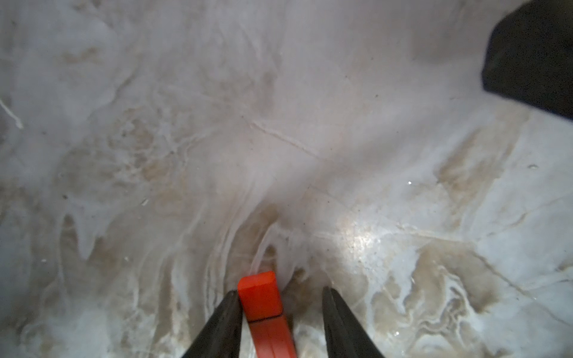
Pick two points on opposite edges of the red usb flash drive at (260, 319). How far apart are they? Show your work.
True size ~ 1.5 cm
Edge pixels: (248, 323), (283, 314)
Size in the image = sqrt((283 - 248)**2 + (323 - 314)**2) = 36 px
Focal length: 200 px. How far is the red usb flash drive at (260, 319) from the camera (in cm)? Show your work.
Depth = focal length * true size / size in the image = 200 * 1.5 / 36 = 8.3 cm
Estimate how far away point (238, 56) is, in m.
0.076
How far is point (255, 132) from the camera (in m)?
0.080
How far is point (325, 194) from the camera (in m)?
0.083
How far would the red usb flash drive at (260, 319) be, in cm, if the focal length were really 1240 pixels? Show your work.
Depth = focal length * true size / size in the image = 1240 * 1.5 / 36 = 51.7 cm
